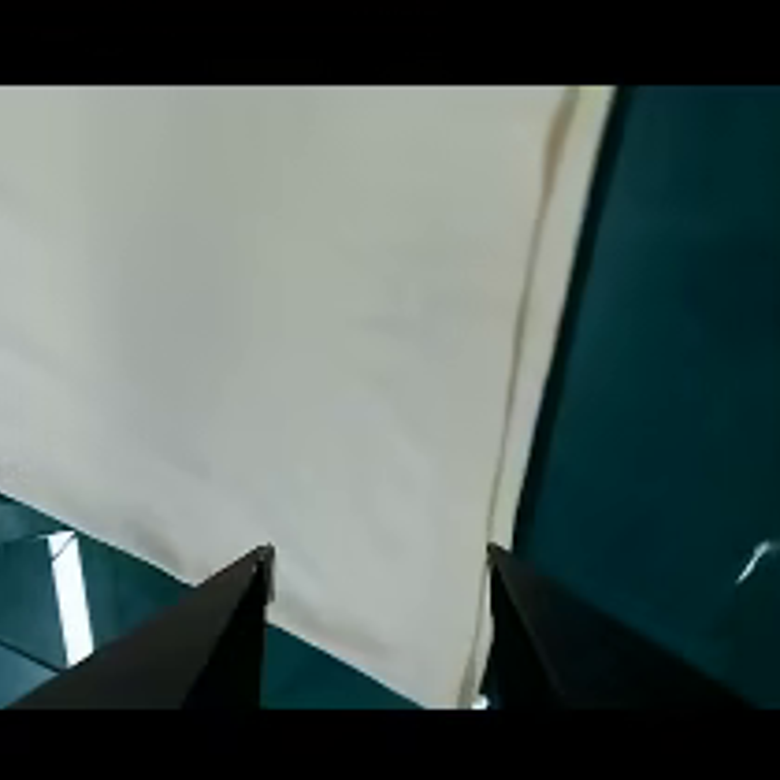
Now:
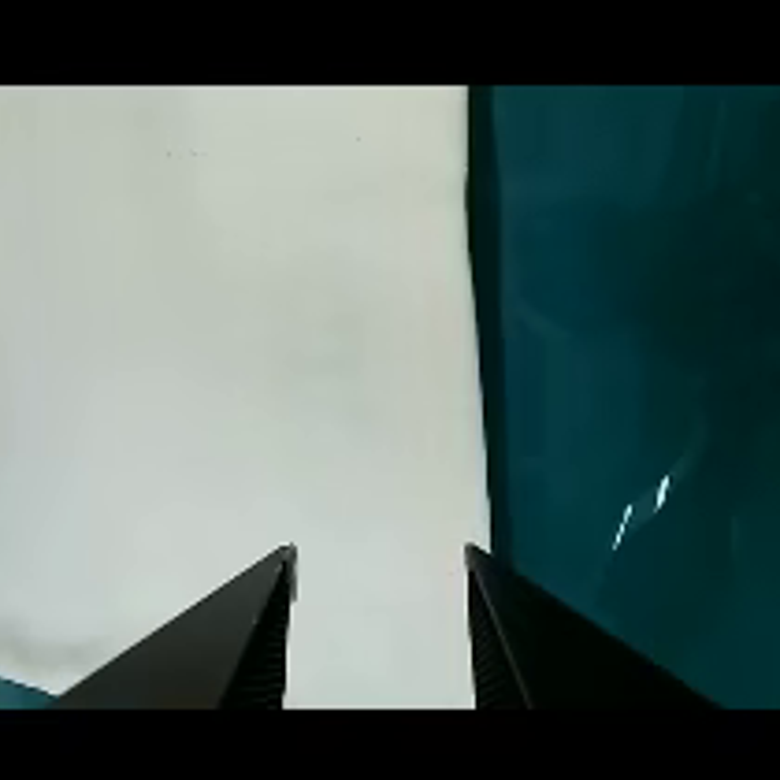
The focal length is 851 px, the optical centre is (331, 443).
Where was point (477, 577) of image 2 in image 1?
on the gripper
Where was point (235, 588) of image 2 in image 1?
on the gripper
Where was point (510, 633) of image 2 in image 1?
on the gripper
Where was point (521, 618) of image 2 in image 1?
on the gripper
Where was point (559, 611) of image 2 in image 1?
on the gripper
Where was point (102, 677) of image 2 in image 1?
on the gripper
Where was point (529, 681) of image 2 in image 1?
on the gripper
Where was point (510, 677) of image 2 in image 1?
on the gripper
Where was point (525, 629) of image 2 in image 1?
on the gripper
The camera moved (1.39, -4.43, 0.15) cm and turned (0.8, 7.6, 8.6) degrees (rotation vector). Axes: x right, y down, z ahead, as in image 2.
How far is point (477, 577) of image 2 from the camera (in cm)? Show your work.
Match in image 1: it moves with the camera, so can't triangulate
Depth ≈ 14.8 cm
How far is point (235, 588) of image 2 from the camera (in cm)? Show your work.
Match in image 1: it moves with the camera, so can't triangulate
Depth ≈ 14.3 cm
